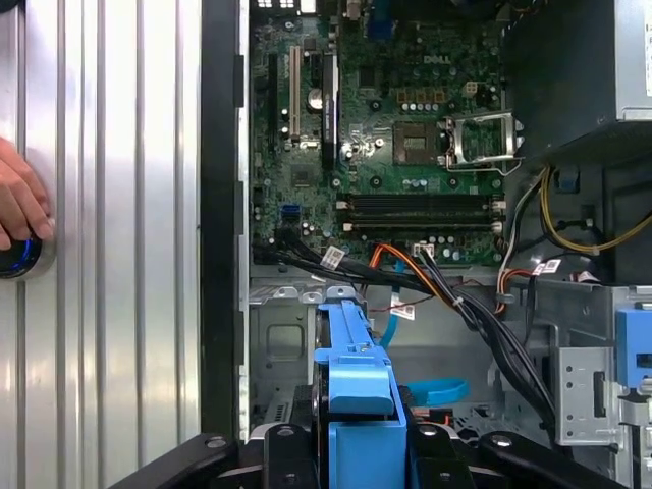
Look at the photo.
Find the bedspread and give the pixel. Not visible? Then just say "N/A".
N/A
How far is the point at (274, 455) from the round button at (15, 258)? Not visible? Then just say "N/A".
0.389 m
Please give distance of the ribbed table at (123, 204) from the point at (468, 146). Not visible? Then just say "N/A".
0.348 m
